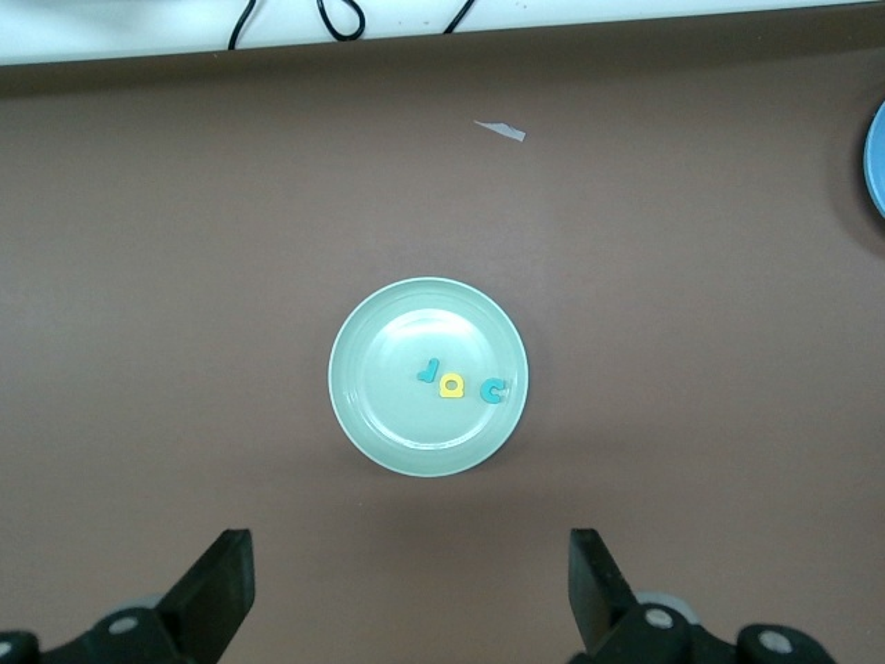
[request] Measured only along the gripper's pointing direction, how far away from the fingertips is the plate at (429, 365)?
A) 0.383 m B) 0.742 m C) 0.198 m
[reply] A
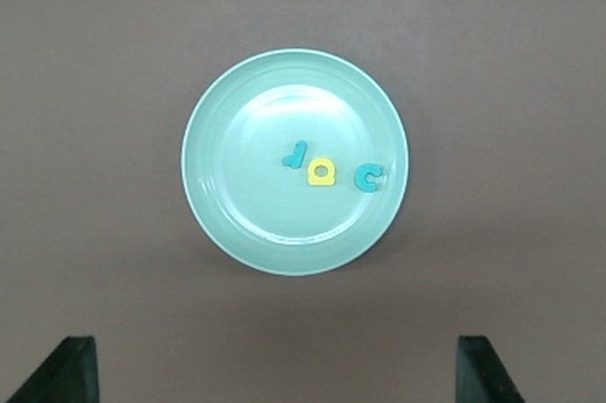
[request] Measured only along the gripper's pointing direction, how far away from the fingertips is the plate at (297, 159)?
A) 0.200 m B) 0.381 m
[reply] B
